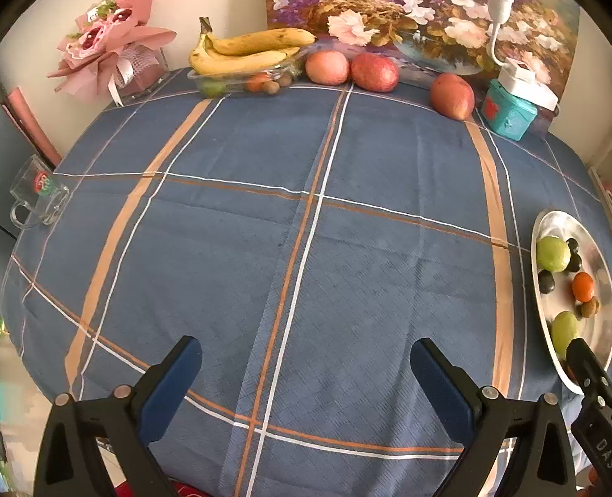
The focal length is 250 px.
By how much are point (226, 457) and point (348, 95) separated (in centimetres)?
45.2

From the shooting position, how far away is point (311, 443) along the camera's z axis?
0.475 ft

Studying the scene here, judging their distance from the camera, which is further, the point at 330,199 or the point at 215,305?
the point at 330,199

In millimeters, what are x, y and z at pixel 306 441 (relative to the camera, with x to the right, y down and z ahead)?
(0, 141, 145)

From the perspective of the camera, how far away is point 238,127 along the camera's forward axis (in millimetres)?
304

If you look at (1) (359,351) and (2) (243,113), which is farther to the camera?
(2) (243,113)

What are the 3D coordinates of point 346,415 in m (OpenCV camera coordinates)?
(0.030, 0.122, 0.154)

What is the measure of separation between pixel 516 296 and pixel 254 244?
0.876 feet

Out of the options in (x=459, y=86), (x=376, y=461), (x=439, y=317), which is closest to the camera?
(x=376, y=461)

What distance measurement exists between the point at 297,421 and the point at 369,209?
195 mm

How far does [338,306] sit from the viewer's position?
19.4 cm

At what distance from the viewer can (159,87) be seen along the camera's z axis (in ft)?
1.384

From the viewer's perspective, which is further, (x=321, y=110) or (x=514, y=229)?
(x=321, y=110)

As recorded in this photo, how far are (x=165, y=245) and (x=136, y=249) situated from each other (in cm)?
4.1

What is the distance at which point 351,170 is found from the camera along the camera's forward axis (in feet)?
0.846

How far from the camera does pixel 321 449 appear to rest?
142 mm

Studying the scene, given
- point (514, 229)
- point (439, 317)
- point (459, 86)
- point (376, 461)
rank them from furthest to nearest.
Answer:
point (459, 86) > point (514, 229) > point (439, 317) > point (376, 461)

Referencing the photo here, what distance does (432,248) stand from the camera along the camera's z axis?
0.213 m

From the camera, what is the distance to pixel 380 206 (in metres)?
0.235

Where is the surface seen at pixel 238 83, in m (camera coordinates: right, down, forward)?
(-0.103, -0.260, 0.324)

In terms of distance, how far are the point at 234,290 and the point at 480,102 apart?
1.674ft

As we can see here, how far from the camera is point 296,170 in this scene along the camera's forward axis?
261 millimetres

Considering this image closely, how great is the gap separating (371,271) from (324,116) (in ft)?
0.721
